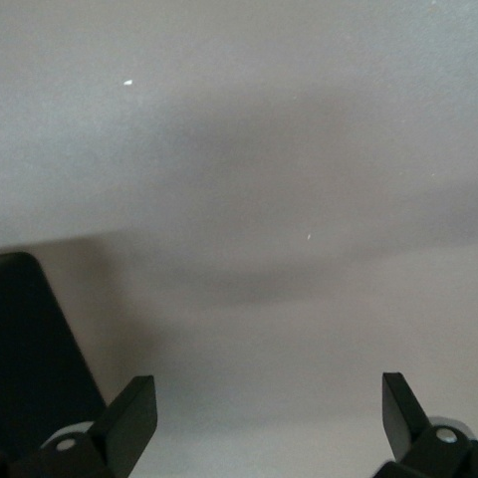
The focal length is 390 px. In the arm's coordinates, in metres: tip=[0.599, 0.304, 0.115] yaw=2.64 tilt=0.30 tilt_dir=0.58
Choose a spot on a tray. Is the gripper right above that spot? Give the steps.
Tray: pixel (14, 350)
Where the gripper would land: (301, 264)
Gap right in the picture ≈ -0.194 m
Gap up in the picture ≈ -0.050 m
Picture right, in the arm's axes = (cos(yaw), sin(yaw)) = (cos(2.64), sin(2.64)) = (-0.877, 0.481)
Picture up, in the arm's axes = (-sin(yaw), cos(yaw)) = (-0.481, -0.877)
Move = gap right × picture right + gap up × picture up = -0.194 × (-0.877, 0.481) + (-0.050) × (-0.481, -0.877) = (0.194, -0.049) m
Goal = tip + move = (0.599, 0.304) + (0.194, -0.049) = (0.793, 0.255) m
Distance to move = √(0.194² + (-0.049)²) = 0.200 m
Lined up (within 0.02 m)? 0.200 ≥ 0.02, so no
